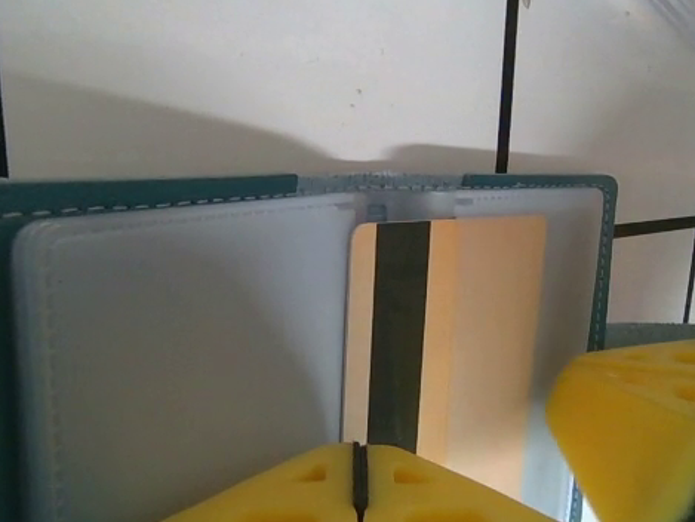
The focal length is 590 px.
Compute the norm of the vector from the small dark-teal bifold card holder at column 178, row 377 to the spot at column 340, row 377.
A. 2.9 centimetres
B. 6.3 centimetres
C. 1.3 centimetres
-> A. 2.9 centimetres
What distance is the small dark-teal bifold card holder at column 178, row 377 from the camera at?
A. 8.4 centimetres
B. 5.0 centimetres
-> A. 8.4 centimetres
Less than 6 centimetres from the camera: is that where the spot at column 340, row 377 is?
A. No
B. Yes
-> A. No
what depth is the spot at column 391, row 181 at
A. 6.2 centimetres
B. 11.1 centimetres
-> B. 11.1 centimetres
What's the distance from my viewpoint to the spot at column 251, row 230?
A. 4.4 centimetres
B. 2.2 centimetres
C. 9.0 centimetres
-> C. 9.0 centimetres
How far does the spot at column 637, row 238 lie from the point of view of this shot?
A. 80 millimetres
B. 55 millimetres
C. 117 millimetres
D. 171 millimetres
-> D. 171 millimetres
